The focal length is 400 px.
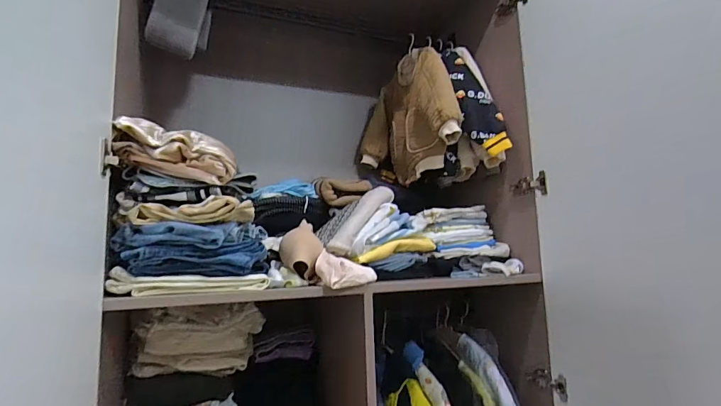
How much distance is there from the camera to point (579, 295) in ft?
2.861

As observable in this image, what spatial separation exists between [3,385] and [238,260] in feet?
1.313

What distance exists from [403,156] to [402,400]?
0.685 m

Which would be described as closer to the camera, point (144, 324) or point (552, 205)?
point (144, 324)

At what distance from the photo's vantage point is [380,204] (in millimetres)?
1006

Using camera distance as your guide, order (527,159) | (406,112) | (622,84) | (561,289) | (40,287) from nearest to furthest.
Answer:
1. (40,287)
2. (622,84)
3. (561,289)
4. (527,159)
5. (406,112)

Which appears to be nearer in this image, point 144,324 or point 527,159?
point 144,324

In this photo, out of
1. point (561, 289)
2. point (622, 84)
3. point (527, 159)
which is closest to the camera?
point (622, 84)

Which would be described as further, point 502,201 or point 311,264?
point 502,201

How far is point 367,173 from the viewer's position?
135.7 cm

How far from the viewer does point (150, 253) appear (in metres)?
0.685

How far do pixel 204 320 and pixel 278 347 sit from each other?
0.632 ft

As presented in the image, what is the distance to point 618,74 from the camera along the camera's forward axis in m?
0.798

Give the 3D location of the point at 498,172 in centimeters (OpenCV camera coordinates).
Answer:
(38.2, -8.4, 111.1)

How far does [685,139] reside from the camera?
2.182 feet

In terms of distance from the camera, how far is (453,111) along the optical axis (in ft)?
3.202

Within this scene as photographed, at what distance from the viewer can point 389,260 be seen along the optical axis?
0.937m

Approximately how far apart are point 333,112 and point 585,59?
0.816m

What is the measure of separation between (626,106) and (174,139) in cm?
85.2

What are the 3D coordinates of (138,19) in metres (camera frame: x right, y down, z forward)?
(-0.521, -0.431, 0.942)

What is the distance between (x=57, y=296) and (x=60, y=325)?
5.7 centimetres

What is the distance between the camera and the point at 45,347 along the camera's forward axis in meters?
0.699

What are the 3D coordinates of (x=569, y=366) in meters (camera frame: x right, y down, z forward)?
(0.468, 0.367, 0.898)
